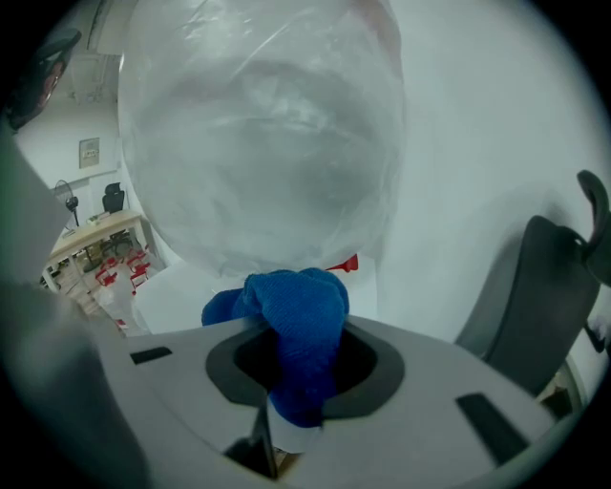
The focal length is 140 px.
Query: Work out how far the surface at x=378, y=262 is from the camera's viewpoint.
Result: 262 millimeters
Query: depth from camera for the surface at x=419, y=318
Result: 260 millimeters
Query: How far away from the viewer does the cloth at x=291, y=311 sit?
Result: 74 millimeters
